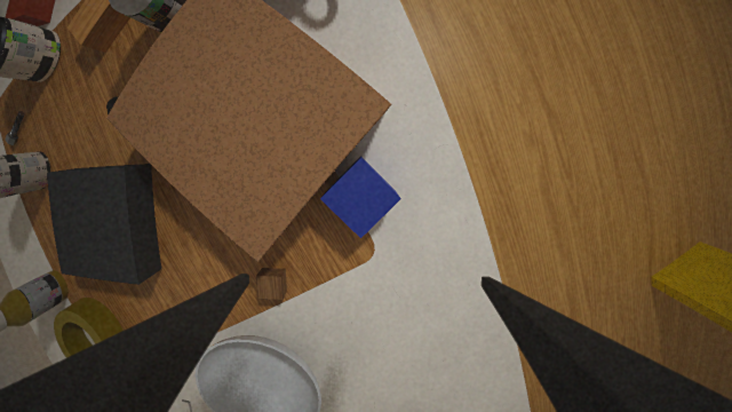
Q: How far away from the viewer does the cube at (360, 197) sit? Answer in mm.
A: 309 mm.
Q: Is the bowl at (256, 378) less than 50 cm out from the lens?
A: Yes.
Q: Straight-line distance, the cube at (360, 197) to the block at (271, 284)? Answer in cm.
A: 13.4 cm.
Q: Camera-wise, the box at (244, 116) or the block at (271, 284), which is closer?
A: The box.
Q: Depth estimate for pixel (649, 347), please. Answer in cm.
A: 116.1 cm.
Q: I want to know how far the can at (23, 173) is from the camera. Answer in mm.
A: 291 mm.
